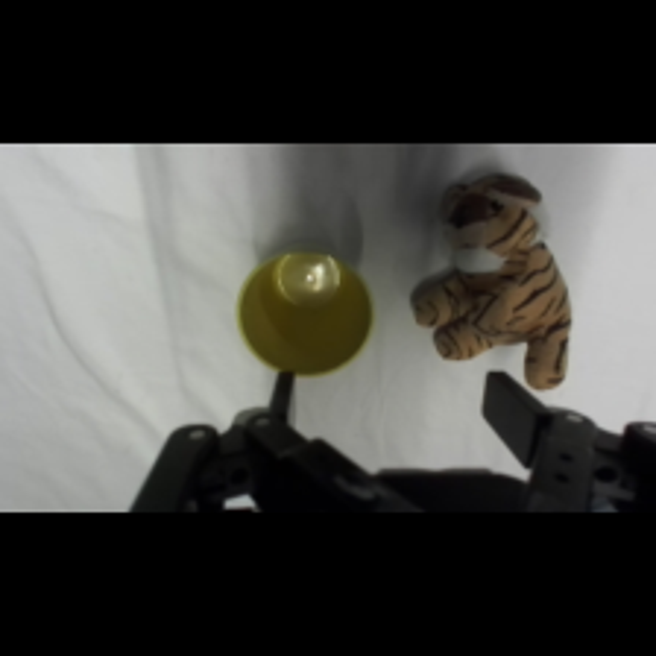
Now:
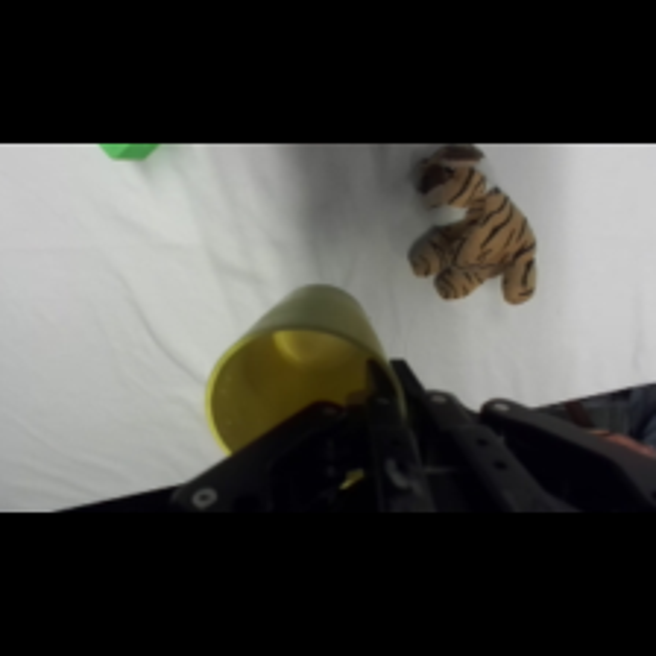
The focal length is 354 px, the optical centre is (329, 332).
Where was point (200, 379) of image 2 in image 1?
[115, 394]
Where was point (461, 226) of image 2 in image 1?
[490, 279]
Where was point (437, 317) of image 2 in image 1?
[428, 375]
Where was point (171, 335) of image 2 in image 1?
[84, 331]
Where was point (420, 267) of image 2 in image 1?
[425, 315]
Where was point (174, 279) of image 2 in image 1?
[101, 260]
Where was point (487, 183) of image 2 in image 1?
[538, 233]
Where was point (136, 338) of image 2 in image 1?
[32, 326]
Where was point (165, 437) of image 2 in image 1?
[52, 458]
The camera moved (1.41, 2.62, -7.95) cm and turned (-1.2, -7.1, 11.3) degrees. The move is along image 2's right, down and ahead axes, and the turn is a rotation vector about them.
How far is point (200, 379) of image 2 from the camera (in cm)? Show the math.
Match in image 1: (115, 394)
Lens distortion: small
Without the rotation = (115, 394) rotated by (1.2, 7.1, -11.3) degrees = (186, 417)
Disparity in y = 417 − 379 = 38 px
Pixels from centre = 417 − 332 = 85 px
Depth = (focal length × move down − pixels from centre × move ahead) / disparity = (354 × 2.62 − 85 × (-7.95)) / 38 = (927.48 − (-675.75)) / 38 = 1603.23 / 38 = 42.2 cm
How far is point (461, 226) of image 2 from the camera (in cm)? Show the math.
Match in image 1: (490, 279)
Lens distortion: small
Without the rotation = (490, 279) rotated by (1.2, 7.1, -11.3) degrees = (531, 230)
Disparity in x = 531 − 461 = 70 px
Pixels from centre = 531 − 329 = 202 px
Depth = (focal length × move right − pixels from centre × move ahead) / disparity = (354 × 1.41 − 202 × (-7.95)) / 70 = (499.14 − (-1605.9)) / 70 = 2105.04 / 70 = 30.1 cm
